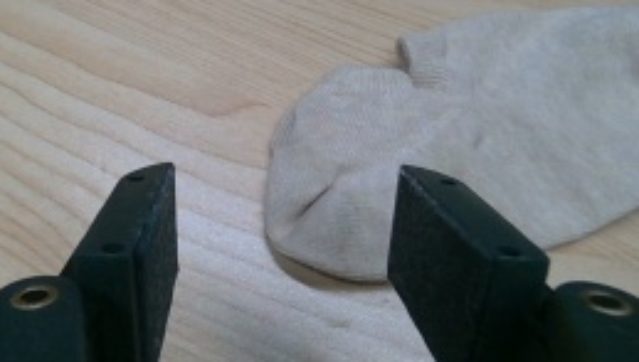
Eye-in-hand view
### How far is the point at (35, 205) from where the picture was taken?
The camera is 14.3 centimeters from the point at (35, 205).

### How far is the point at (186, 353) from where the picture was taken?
The camera is 12.7 centimeters from the point at (186, 353).

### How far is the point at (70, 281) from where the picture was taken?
The camera is 6.7 centimeters from the point at (70, 281).

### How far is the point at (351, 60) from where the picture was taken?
The camera is 19.2 centimeters from the point at (351, 60).

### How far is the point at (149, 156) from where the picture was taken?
The camera is 15.8 centimeters from the point at (149, 156).

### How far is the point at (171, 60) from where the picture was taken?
The camera is 18.1 centimeters from the point at (171, 60).

